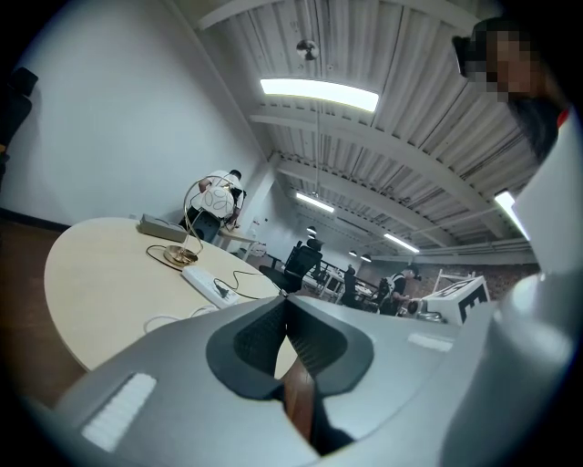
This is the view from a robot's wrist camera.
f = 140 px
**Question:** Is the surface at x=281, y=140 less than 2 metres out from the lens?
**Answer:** nope

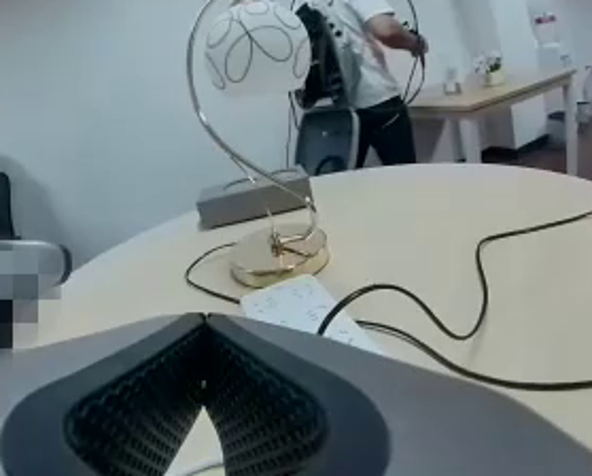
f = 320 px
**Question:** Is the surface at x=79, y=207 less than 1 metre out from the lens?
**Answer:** nope

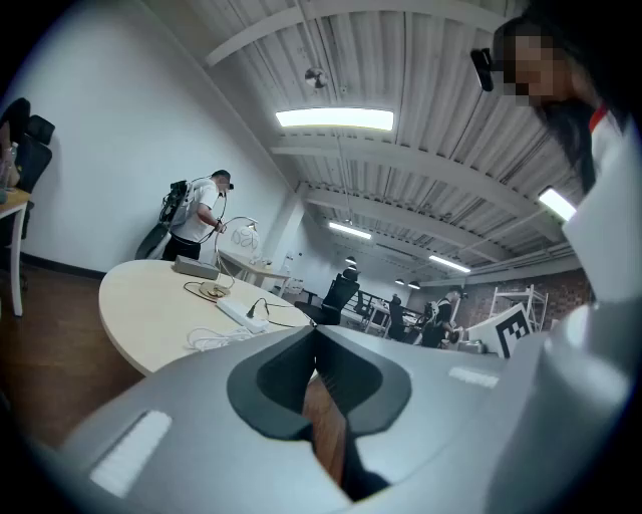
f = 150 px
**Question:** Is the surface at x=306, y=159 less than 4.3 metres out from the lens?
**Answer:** yep

